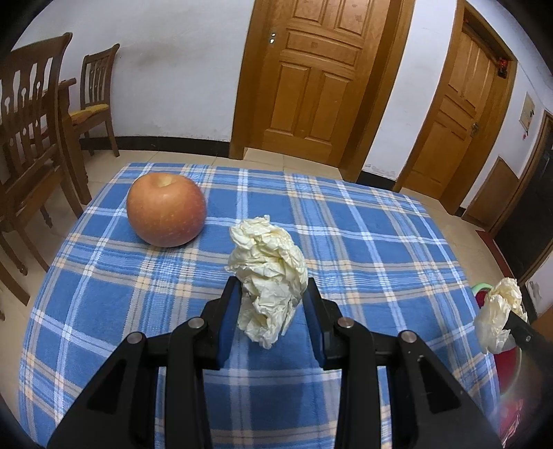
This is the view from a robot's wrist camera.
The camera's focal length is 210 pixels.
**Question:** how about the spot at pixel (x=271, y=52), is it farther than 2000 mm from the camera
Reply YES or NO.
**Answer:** NO

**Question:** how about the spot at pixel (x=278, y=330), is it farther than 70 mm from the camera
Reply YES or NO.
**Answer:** YES

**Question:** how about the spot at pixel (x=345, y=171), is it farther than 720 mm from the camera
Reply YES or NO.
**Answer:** YES

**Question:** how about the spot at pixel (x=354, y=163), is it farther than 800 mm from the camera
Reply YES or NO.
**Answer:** YES

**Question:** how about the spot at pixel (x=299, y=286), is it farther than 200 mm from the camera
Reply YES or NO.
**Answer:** NO

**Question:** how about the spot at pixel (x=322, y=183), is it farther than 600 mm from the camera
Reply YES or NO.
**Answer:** NO

